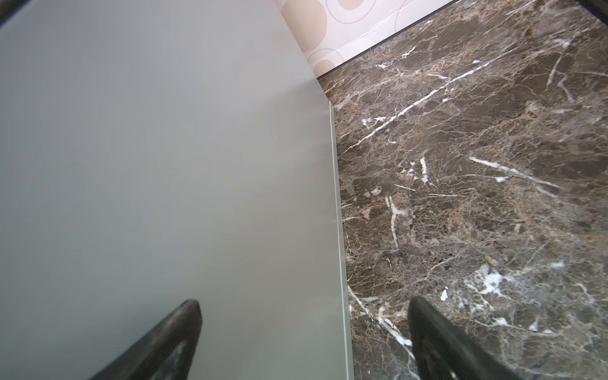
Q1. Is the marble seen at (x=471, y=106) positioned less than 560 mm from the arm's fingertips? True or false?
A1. True

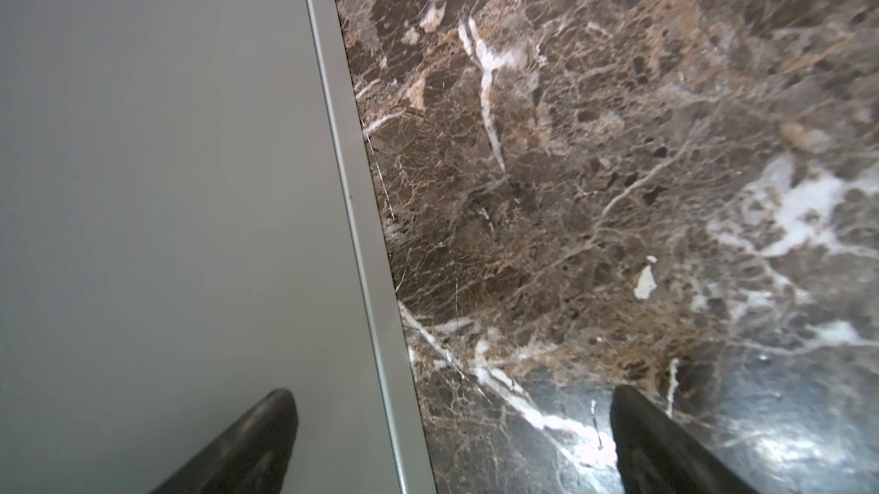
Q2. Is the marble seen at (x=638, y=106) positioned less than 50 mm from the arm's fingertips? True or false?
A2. False

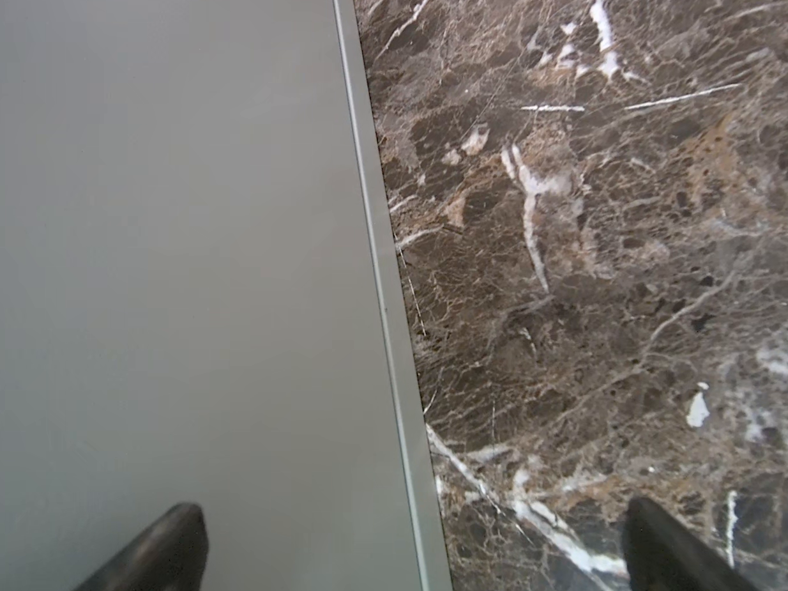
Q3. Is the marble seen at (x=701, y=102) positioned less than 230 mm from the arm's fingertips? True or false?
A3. True

